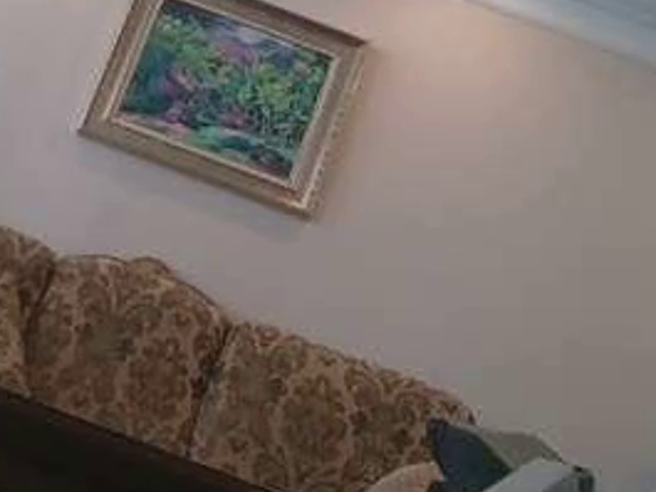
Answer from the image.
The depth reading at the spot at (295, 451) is 8.4 feet.
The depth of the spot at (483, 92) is 10.8 feet.
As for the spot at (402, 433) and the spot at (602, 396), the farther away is the spot at (602, 396).
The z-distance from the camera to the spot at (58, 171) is 9.6 feet.
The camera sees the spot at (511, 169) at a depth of 10.7 feet.
